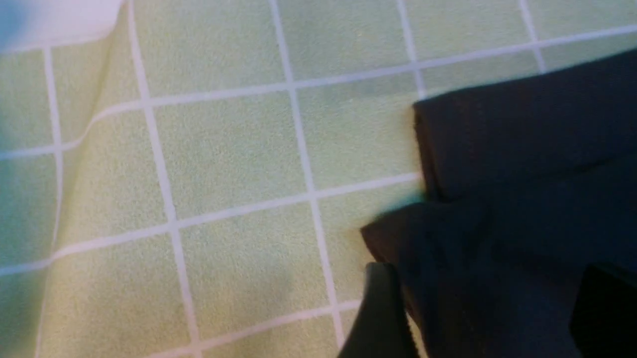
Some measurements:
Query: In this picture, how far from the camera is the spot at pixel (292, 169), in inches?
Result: Around 5.6 in.
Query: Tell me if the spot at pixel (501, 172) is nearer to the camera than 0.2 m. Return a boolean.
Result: True
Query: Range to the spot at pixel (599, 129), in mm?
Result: Around 158 mm.
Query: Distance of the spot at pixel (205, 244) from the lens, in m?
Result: Around 0.136 m.
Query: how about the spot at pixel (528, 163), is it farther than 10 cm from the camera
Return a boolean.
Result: True
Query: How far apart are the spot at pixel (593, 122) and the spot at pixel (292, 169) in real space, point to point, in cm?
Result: Around 10.7 cm.
